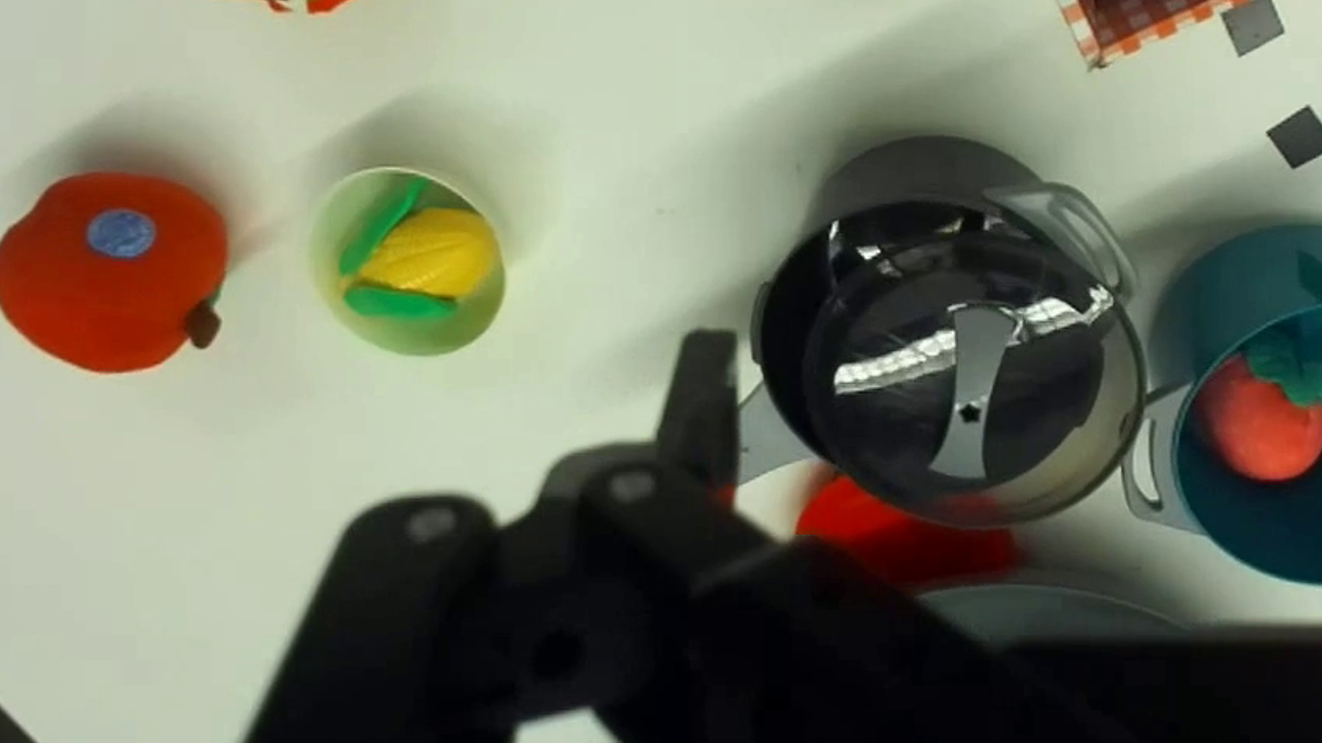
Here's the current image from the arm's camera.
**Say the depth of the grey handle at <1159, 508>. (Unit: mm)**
Depth: 410 mm.

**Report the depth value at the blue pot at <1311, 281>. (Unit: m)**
Maybe 0.391 m.

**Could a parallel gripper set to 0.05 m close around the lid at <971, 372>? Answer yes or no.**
no

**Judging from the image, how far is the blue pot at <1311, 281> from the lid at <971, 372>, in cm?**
My estimate is 12.3 cm.

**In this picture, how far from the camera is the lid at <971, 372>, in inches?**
I'd estimate 14.6 in.

